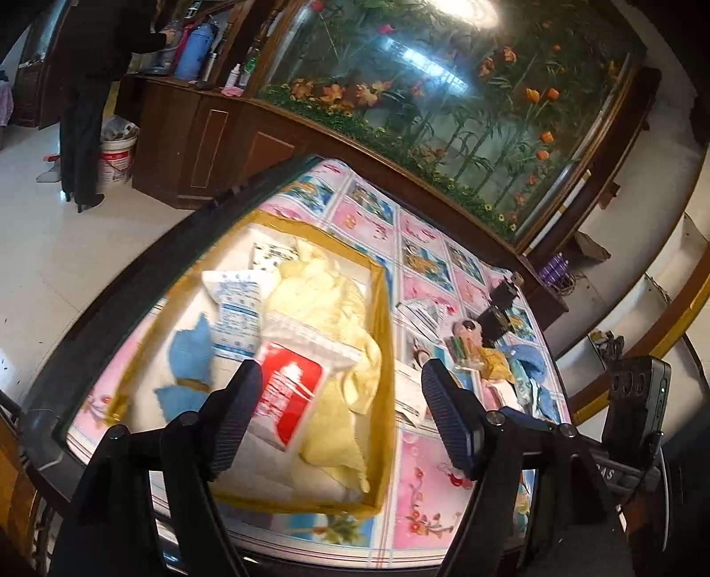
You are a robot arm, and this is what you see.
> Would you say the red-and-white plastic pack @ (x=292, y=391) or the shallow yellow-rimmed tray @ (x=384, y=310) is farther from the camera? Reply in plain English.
That would be the shallow yellow-rimmed tray.
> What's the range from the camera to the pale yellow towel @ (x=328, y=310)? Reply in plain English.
0.23 metres or so.
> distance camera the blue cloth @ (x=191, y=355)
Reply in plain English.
0.16 metres or so.
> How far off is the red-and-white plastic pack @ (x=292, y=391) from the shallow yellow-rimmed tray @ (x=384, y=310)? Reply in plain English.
~0.16 metres
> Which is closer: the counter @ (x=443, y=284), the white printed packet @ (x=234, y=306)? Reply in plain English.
The white printed packet is nearer the lens.
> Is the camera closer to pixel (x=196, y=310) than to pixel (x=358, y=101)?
Yes.
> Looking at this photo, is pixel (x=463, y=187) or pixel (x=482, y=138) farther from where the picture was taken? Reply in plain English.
Pixel (x=463, y=187) is further away.
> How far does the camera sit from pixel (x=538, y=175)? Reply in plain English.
Close to 1.23 metres.
